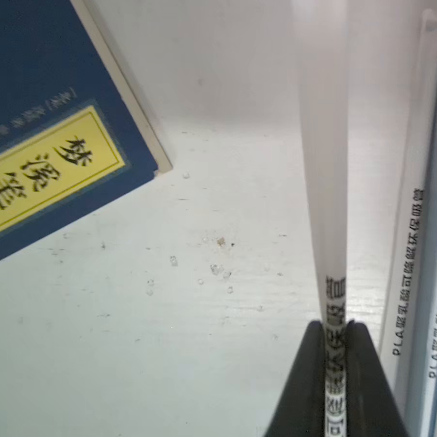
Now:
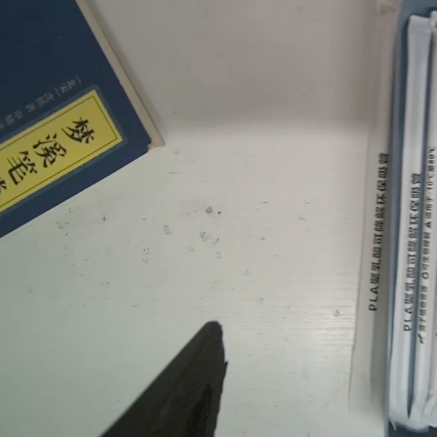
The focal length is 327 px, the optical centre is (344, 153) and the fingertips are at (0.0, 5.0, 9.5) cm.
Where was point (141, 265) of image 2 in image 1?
[145, 297]
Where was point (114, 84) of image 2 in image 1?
[115, 100]
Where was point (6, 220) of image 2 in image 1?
out of view
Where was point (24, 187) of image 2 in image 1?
[12, 212]
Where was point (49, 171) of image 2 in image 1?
[41, 195]
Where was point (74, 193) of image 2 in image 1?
[70, 221]
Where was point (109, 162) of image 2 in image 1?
[110, 189]
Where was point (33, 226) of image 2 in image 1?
[24, 253]
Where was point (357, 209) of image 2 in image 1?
[386, 245]
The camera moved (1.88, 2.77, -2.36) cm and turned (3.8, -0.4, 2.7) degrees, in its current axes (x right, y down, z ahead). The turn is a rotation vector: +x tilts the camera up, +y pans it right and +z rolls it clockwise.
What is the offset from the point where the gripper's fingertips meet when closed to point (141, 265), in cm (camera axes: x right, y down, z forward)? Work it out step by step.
Same point in image 1: (145, 297)
Lens distortion: small
With the camera's turn undone = (145, 297) rotated by (-3.8, 0.4, -2.7) degrees = (149, 333)
Parallax in y = 333 − 265 = 68 px
Pixels from centre = 333 − 153 = 180 px
Depth = (focal length × move down − pixels from centre × move ahead) / parallax = (327 × 2.77 − 180 × (-2.36)) / 68 = (905.79 − (-424.8)) / 68 = 1330.59 / 68 = 19.6 cm
Right of the camera ≈ -12.2 cm
Down from the camera ≈ 6.3 cm
From the fingertips = (right, down, depth) − fingertips = (-12.2, 6.3, 19.6) − (0.0, 5.0, 9.5) = (-12.2, 1.3, 10.1) cm
Would closing now pinch that exact spot? no
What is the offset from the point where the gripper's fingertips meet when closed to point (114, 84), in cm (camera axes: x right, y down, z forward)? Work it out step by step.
Same point in image 1: (115, 100)
Lens distortion: small
With the camera's turn undone = (115, 100) rotated by (-3.8, 0.4, -2.7) degrees = (118, 133)
Parallax in y = 133 − 84 = 49 px
Pixels from centre = 133 − 153 = -20 px
Depth = (focal length × move down − pixels from centre × move ahead) / parallax = (327 × 2.77 − (-20) × (-2.36)) / 49 = (905.79 − 47.2) / 49 = 858.59 / 49 = 17.5 cm
Right of the camera ≈ -12.3 cm
Down from the camera ≈ -3.5 cm
From the fingertips = (right, down, depth) − fingertips = (-12.3, -3.5, 17.5) − (0.0, 5.0, 9.5) = (-12.3, -8.5, 8.0) cm
Would closing now pinch that exact spot? no
